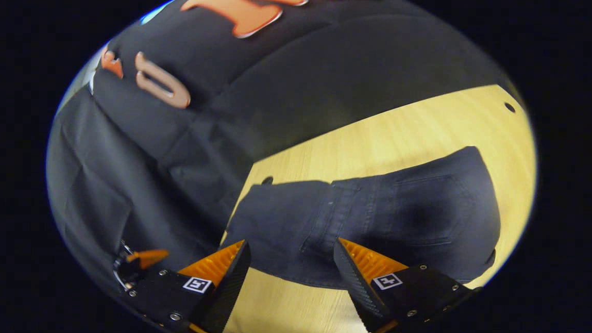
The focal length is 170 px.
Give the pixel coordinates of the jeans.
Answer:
(369,220)

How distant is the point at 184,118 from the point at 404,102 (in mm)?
633

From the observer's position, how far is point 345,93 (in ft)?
1.196

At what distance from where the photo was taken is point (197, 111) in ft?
1.240

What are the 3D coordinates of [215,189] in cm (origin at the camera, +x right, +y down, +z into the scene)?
(-32.7, 10.4, 61.0)

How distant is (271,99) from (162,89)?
1.097 ft

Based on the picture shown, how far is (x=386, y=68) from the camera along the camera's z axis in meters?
0.282

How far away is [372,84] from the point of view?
1.083 feet

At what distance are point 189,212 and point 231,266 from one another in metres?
0.621

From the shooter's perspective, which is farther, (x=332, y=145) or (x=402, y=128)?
(x=332, y=145)

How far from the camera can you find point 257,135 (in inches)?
18.83

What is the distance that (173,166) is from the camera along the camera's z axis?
52.1 centimetres

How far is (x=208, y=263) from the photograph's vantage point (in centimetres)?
8.7

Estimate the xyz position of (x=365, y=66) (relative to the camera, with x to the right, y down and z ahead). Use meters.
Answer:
(0.162, -0.262, 0.290)

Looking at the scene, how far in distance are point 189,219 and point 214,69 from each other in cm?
60.9

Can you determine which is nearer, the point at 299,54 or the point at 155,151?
the point at 299,54

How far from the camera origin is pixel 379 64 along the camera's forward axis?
0.901 ft
